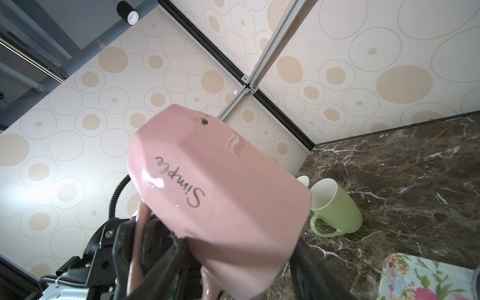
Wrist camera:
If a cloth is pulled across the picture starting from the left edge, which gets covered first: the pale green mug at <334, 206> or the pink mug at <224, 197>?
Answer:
the pink mug
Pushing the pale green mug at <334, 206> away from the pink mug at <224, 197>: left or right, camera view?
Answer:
right
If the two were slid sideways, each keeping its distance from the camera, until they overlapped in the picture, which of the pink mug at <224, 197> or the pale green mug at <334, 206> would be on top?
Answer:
the pink mug
